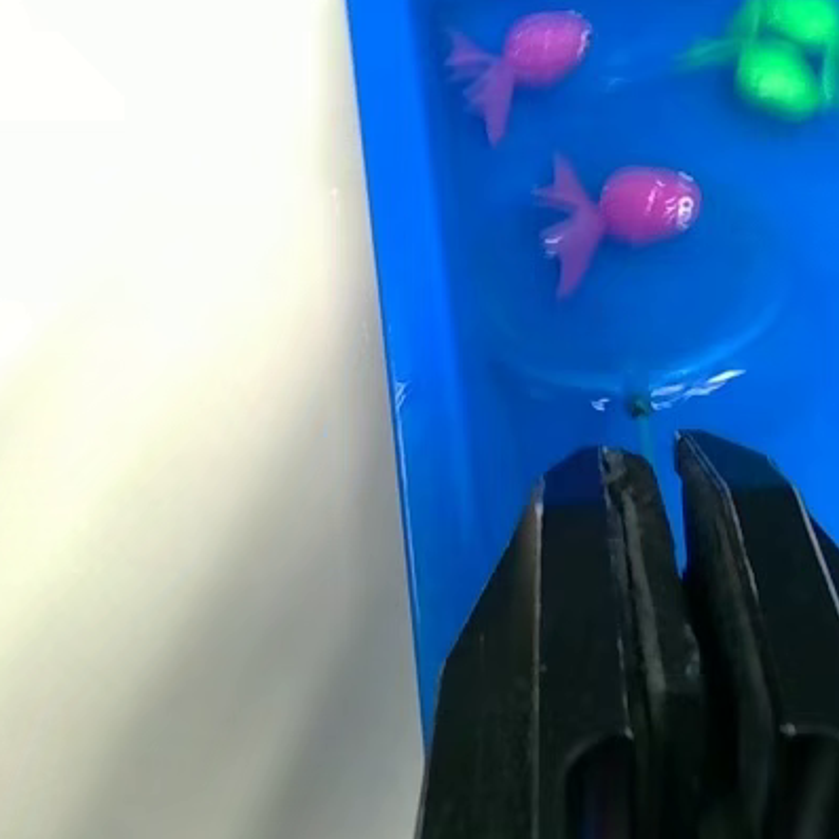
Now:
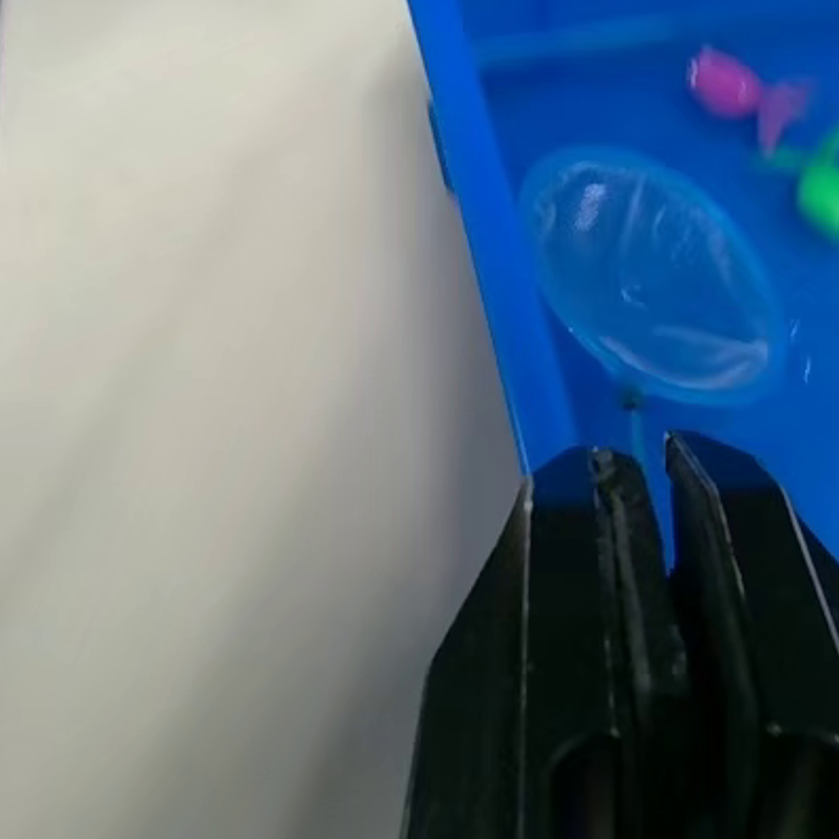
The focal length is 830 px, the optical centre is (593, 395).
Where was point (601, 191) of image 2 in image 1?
moved
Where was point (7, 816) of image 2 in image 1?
out of view
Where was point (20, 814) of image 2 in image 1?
out of view
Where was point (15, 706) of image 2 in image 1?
out of view
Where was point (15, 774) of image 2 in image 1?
out of view
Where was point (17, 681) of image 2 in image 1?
out of view
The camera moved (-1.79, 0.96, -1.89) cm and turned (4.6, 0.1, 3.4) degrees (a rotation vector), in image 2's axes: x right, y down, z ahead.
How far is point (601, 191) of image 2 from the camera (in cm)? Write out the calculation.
Match in image 1: it moved, so can't triangulate
Estimated depth ~ 20.2 cm
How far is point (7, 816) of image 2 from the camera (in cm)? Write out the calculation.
Match in image 1: out of view, so can't triangulate
Estimated depth ~ 17.8 cm
